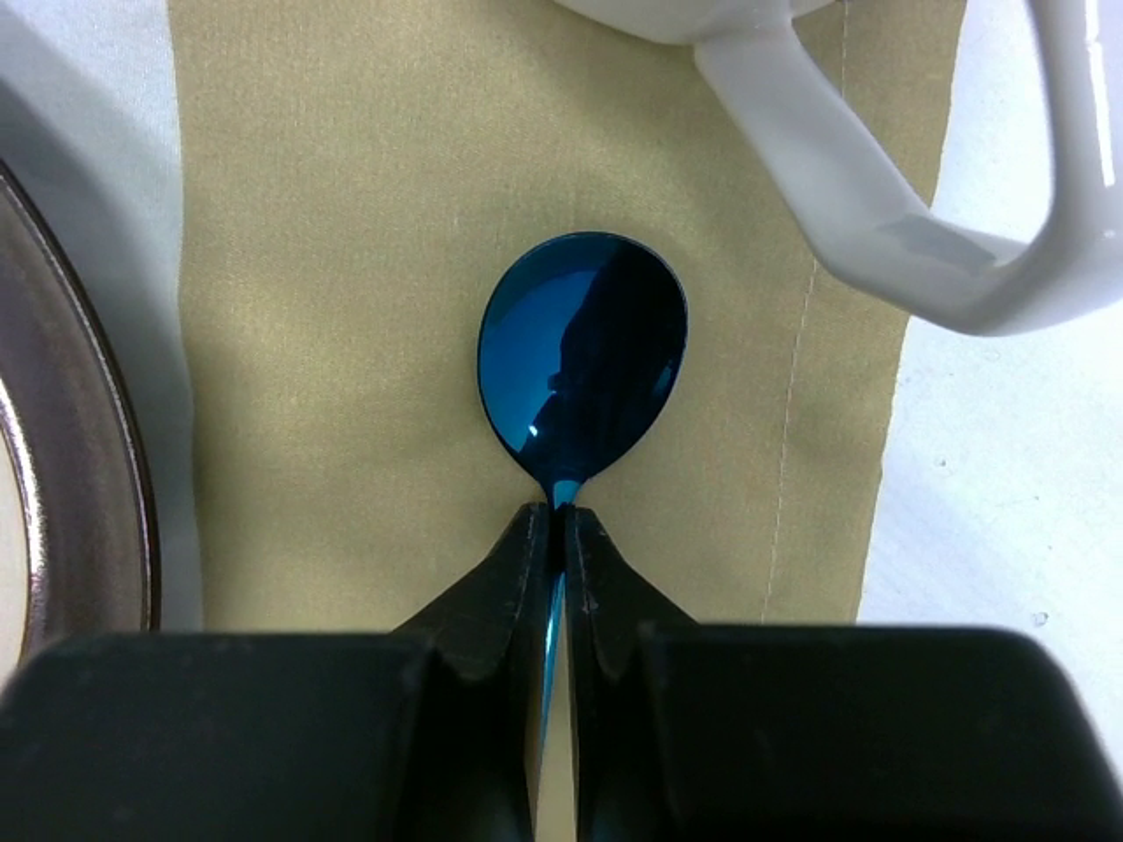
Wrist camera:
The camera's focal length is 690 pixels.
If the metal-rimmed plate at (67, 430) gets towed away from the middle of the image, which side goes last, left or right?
right
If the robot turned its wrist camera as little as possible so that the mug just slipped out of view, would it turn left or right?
left
